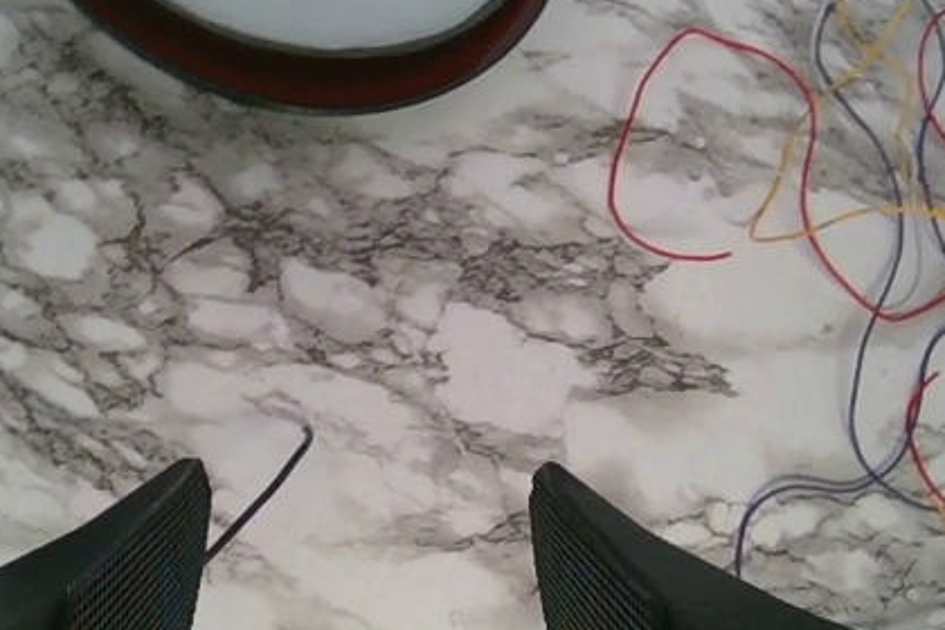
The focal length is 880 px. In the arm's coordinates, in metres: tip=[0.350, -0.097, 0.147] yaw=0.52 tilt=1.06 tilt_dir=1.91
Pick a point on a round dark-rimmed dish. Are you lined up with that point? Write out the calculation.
Round dark-rimmed dish: at (257, 73)
Spot straight below the gripper: (222, 487)
Offset right in the image ≈ 0.003 m
Offset up in the image ≈ 0.128 m
Image right, in the arm's axes = (cos(yaw), sin(yaw)) = (cos(0.52), sin(0.52)) = (0.868, 0.497)
Image up, in the arm's axes = (-sin(yaw), cos(yaw)) = (-0.497, 0.868)
Move = offset right * image right + offset up * image up = 0.003 * (0.868, 0.497) + 0.128 * (-0.497, 0.868) = (-0.061, 0.113) m
New position = tip + move = (0.350, -0.097) + (-0.061, 0.113) = (0.289, 0.016) m
Distance to move = sqrt((-0.061)^2 + 0.113^2) = 0.128 m
Lined up (within 0.02 m)? 0.128 >= 0.02, so no
